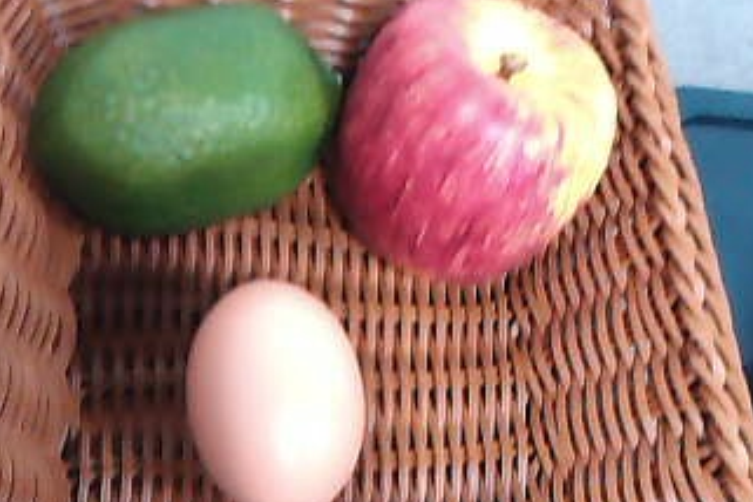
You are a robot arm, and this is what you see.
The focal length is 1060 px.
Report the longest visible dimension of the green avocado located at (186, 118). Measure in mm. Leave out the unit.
79

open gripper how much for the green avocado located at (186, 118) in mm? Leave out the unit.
52

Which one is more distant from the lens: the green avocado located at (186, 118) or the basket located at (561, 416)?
basket

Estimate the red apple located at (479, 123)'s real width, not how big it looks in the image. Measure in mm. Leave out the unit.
68

